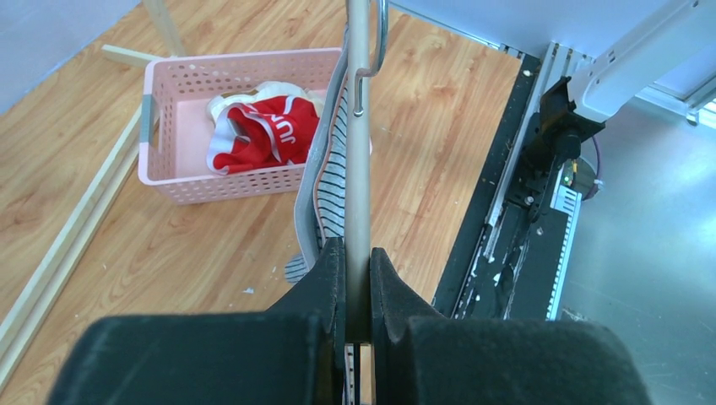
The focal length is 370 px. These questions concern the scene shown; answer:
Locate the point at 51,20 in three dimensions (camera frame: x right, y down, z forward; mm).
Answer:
(-486, -288, 560)

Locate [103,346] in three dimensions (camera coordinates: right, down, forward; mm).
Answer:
(-24, 13, 33)

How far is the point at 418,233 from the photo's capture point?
1.764ft

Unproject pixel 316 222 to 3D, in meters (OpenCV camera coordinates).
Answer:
(-0.023, 0.008, 0.175)

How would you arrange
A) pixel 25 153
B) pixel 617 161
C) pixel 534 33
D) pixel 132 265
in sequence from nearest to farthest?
pixel 132 265 < pixel 25 153 < pixel 617 161 < pixel 534 33

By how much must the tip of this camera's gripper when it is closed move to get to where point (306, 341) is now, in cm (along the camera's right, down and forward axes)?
(-0.6, -0.4, -11.0)

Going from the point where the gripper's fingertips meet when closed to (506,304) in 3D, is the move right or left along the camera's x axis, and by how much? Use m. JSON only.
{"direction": "right", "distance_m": 0.196}

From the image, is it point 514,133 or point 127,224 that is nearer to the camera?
point 127,224

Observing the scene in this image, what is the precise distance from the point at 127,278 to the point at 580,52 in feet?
2.962

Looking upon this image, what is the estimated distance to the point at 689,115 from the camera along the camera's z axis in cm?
70.5

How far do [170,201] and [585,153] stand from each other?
68.2 centimetres

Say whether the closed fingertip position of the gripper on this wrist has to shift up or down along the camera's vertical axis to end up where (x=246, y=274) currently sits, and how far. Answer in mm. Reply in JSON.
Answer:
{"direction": "down", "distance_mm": 73}

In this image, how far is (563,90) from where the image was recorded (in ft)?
1.620

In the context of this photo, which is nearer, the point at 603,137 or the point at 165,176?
the point at 165,176

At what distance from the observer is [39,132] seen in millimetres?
545

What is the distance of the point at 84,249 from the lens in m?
0.471

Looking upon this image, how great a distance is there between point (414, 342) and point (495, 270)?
52.8 cm

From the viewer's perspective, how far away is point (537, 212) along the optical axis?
0.551 meters

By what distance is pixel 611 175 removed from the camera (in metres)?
0.620

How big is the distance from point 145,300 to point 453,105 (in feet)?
1.858

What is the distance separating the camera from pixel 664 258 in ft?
1.840

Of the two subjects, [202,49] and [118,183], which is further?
[202,49]

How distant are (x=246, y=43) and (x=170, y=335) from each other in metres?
0.731

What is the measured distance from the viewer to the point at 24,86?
56.5 cm

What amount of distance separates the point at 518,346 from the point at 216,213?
53.6cm

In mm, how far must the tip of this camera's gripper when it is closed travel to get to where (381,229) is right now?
386

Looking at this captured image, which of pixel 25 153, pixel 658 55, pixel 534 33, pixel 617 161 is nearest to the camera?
pixel 658 55
